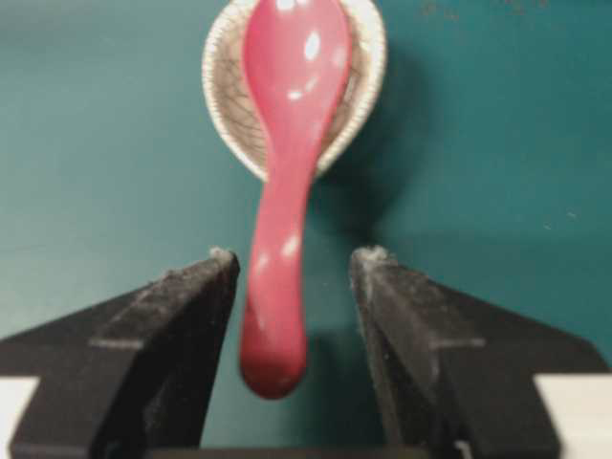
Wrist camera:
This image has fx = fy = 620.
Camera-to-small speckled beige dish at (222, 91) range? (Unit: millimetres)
Around 220 millimeters.
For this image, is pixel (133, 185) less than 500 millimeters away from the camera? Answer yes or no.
yes
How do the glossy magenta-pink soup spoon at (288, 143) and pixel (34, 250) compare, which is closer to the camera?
That's the glossy magenta-pink soup spoon at (288, 143).
